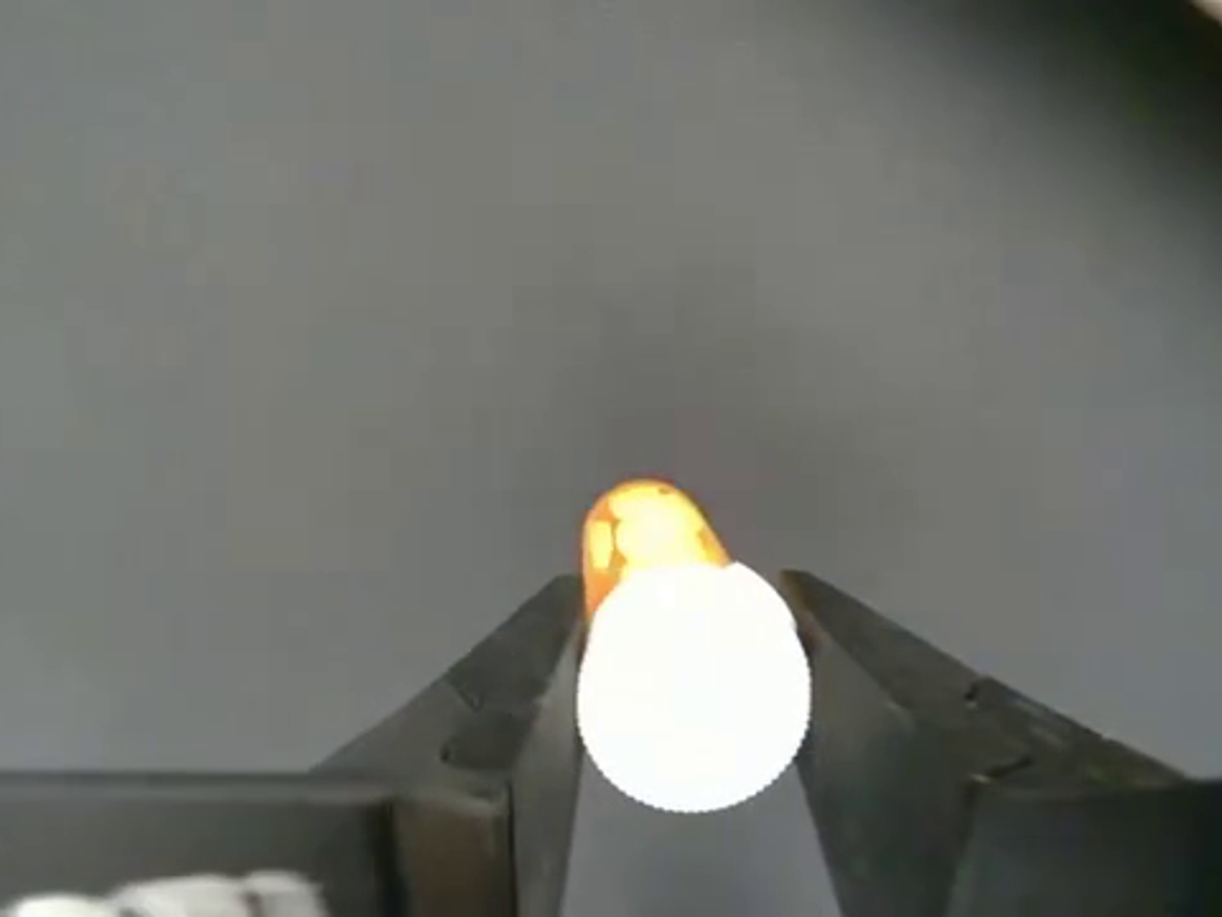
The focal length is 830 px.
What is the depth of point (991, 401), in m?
0.16
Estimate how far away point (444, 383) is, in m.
0.18
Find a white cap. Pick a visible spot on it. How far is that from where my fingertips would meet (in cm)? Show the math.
Where the fingertips would meet: at (679, 603), depth ≈ 10.9 cm
White cap: at (696, 686), depth ≈ 8.7 cm
Ahead = object depth − fingertip depth = 8.7 − 10.9 = -2.2 cm
Right of the fingertips ≈ 0.0 cm
Down from the fingertips ≈ 0.5 cm
Distance = √(ahead² + right² + down²) = √((-2.2)² + 0.0² + 0.5²) = 2.3 cm
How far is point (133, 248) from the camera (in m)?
0.18
